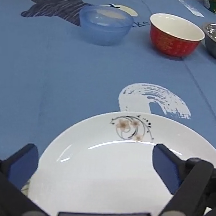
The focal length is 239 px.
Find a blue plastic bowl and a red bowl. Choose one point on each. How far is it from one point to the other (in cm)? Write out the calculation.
Blue plastic bowl: pixel (106, 28), depth ≈ 38.2 cm
Red bowl: pixel (176, 38), depth ≈ 37.8 cm
Difference in the image plane ≈ 11.7 cm
Depth difference = 38.2 - 37.8 = 0.4 cm
Straight-line distance = sqrt(difference in the image plane^2 + depth difference^2) = sqrt(11.7^2 + 0.4^2) = 11.7 cm
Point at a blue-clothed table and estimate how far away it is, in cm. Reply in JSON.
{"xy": [2, 86], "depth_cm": 29.9}
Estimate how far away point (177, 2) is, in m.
0.74
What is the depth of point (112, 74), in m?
0.36
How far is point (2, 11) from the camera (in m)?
0.48
